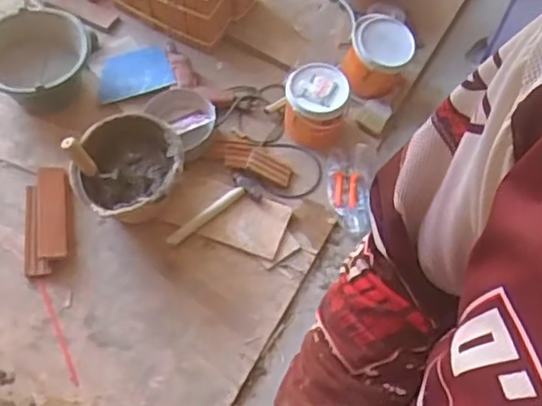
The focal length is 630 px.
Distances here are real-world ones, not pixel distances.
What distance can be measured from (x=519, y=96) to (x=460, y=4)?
1772 mm

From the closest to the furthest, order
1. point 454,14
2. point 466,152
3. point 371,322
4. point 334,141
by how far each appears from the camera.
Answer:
point 466,152, point 371,322, point 334,141, point 454,14

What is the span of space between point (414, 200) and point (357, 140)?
129.7 centimetres

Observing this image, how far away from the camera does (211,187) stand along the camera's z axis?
157.0 cm

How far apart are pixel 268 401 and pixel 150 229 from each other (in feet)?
1.573

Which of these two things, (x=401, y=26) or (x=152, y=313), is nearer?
(x=152, y=313)

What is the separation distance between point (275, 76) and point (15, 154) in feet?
2.325

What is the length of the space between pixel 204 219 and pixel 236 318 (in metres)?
0.251

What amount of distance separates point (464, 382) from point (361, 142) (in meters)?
1.425

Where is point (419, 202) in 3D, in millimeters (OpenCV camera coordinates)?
(95, 0, 407)

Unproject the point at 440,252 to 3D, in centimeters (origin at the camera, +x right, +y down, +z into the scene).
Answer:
(10.1, 2.9, 38.2)

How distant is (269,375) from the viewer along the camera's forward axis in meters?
1.412

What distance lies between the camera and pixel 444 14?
73.31 inches

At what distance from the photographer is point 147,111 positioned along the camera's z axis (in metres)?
1.560

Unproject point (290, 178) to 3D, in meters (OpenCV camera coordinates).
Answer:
(0.050, -0.064, 1.617)

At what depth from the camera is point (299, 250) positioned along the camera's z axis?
153.8cm

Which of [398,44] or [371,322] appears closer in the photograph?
[371,322]

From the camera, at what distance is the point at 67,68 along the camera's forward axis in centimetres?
156.1

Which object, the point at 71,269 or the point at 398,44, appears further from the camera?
the point at 398,44

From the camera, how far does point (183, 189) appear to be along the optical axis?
155.8 centimetres

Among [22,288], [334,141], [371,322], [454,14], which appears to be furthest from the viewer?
[454,14]

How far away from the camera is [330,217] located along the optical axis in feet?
5.143

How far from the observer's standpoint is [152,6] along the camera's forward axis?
64.90 inches
